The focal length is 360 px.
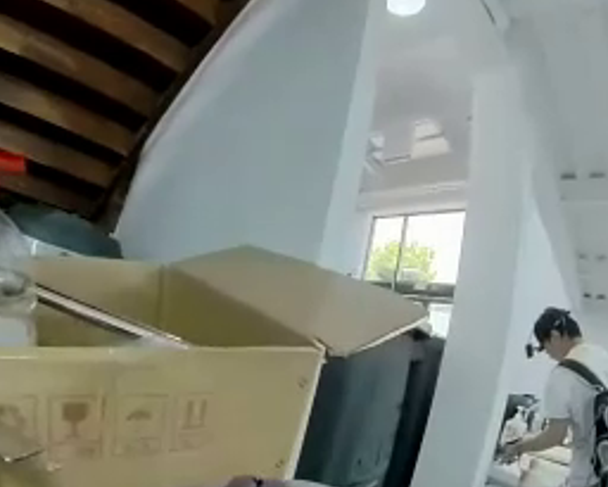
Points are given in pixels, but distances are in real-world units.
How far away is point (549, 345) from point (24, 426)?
156.6cm

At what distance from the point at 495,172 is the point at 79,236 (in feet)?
5.46

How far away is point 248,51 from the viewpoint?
5.116ft

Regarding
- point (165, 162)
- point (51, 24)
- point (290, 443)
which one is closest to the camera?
point (290, 443)

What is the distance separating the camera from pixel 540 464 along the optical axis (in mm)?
795

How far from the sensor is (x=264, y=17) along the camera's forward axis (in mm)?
1576

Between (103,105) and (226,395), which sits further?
(103,105)

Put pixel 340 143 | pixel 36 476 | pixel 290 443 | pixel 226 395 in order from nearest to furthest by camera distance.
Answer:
1. pixel 36 476
2. pixel 226 395
3. pixel 290 443
4. pixel 340 143

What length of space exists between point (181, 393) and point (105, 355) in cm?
8.6

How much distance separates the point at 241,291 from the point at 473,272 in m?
1.11

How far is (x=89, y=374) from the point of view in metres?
0.26

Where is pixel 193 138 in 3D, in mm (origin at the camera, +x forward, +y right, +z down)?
(1645, -509, -507)

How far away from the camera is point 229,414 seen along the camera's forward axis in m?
0.35

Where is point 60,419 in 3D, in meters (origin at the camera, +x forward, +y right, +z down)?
(0.240, -0.210, 0.147)

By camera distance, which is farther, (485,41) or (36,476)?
(485,41)

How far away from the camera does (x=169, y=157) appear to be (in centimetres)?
181.6

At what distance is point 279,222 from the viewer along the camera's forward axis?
3.187ft

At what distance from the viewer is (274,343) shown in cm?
51.5

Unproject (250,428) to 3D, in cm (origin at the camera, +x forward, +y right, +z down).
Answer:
(36.9, -5.8, 21.1)

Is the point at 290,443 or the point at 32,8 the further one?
the point at 32,8

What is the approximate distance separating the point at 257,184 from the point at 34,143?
4.687 ft

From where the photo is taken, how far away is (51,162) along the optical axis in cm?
168.1

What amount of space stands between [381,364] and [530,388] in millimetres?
4945
